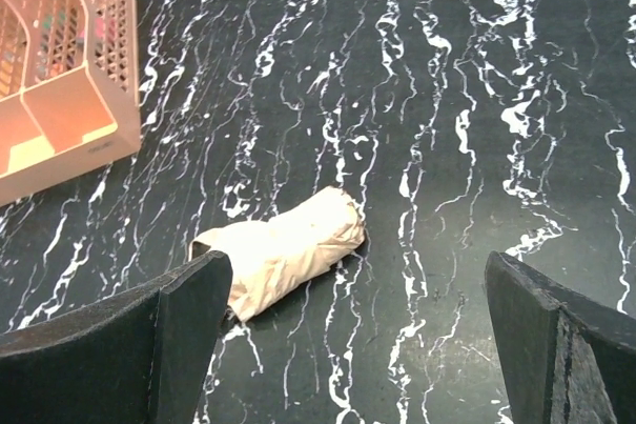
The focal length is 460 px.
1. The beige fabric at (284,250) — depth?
38.8 centimetres
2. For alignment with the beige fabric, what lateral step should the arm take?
Left by 7.1 centimetres
